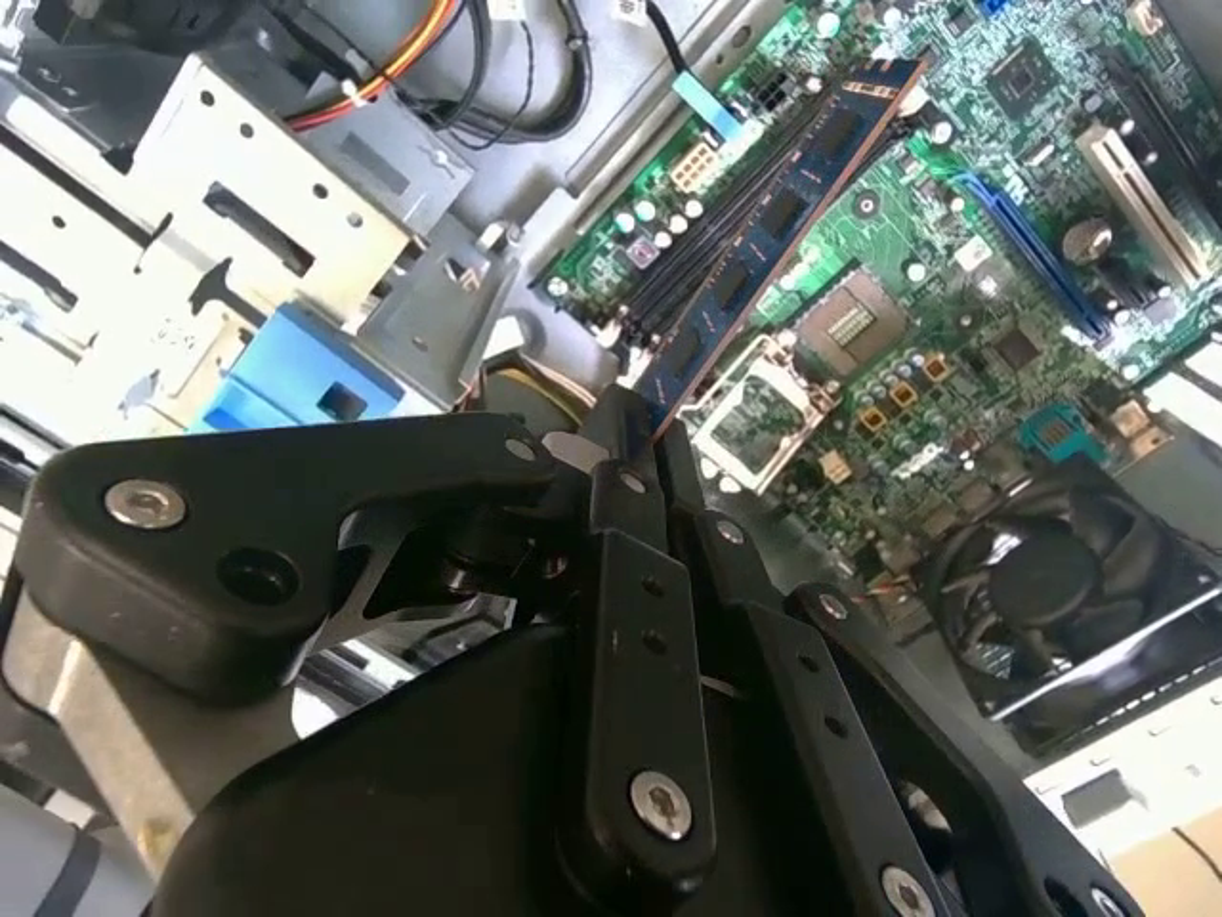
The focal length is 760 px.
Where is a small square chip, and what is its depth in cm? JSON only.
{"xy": [1020, 81], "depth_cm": 29.8}
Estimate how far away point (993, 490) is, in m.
0.391
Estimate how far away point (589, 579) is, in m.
0.090
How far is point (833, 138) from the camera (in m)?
0.141
